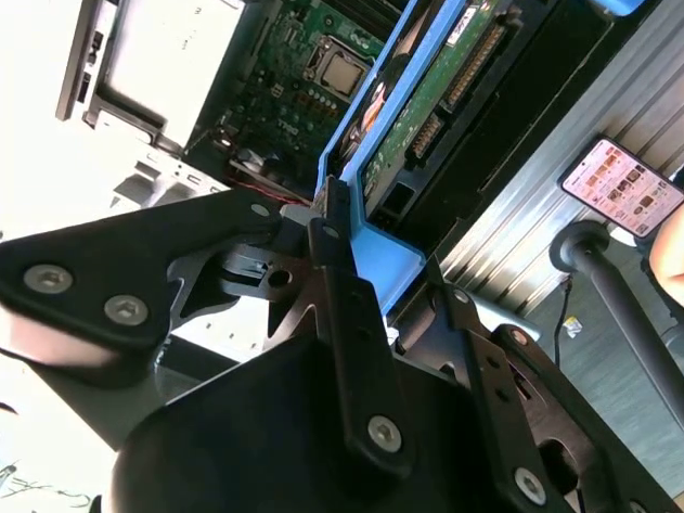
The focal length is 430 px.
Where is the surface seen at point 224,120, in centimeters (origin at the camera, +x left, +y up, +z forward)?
(13.6, 15.8, 49.8)

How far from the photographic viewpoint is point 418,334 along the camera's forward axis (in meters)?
0.13

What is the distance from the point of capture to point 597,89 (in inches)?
19.34

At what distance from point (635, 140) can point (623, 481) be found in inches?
22.11

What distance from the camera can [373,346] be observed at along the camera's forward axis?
0.264 feet

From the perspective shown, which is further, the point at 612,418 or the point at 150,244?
the point at 612,418

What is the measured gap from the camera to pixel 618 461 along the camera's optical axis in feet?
0.30

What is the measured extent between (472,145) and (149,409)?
104 mm

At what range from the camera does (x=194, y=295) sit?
0.325 feet

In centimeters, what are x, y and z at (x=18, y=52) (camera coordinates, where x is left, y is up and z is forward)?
(36.6, 23.1, 48.0)

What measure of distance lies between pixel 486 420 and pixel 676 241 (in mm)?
689

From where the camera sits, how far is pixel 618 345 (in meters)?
1.81

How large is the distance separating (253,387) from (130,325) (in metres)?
0.02

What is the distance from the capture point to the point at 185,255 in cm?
8.6

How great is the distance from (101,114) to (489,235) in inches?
18.75

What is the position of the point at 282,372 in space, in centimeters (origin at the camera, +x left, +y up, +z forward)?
(1.0, -2.0, 7.5)

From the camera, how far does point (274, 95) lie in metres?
0.48

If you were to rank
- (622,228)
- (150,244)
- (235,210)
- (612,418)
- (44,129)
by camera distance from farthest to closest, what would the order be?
(612,418) → (622,228) → (44,129) → (235,210) → (150,244)

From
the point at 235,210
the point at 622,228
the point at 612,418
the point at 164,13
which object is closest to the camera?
the point at 235,210

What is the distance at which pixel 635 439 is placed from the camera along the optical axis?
2117 millimetres

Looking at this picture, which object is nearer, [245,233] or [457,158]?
[245,233]

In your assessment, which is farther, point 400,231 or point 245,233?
point 400,231

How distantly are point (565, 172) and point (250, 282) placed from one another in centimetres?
53.5
